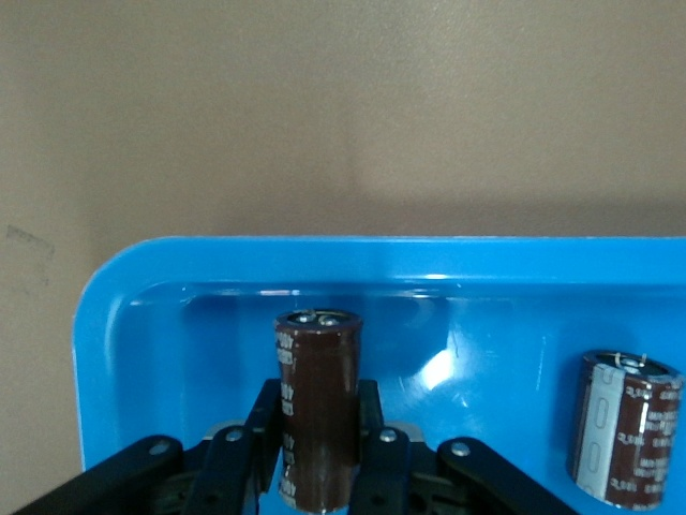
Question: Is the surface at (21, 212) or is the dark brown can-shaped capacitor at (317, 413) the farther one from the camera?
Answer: the surface at (21, 212)

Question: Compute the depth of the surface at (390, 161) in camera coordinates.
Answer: 15.3 cm

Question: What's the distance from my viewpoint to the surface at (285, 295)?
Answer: 15.9 cm

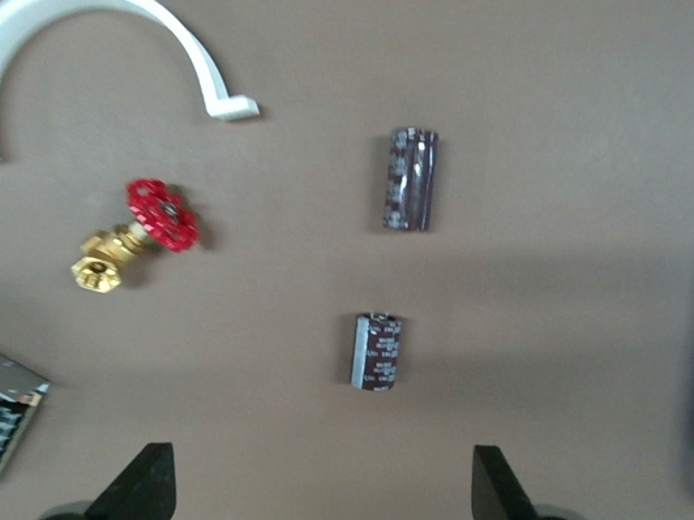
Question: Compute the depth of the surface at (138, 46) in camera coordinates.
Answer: 33.0 cm

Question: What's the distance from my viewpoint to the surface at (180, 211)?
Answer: 32.4 cm

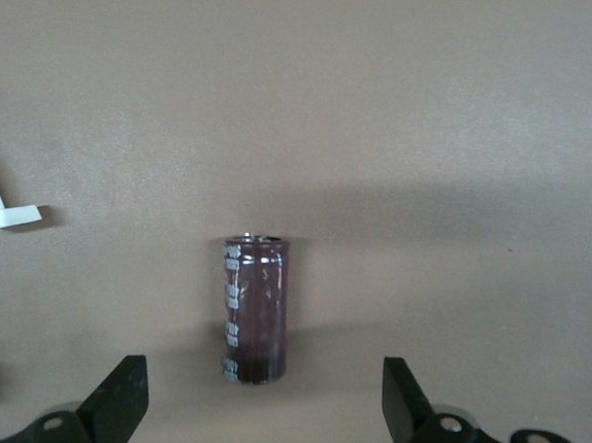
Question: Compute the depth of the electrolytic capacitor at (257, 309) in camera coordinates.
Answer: 16.5 cm

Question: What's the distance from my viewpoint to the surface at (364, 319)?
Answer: 19.7 cm

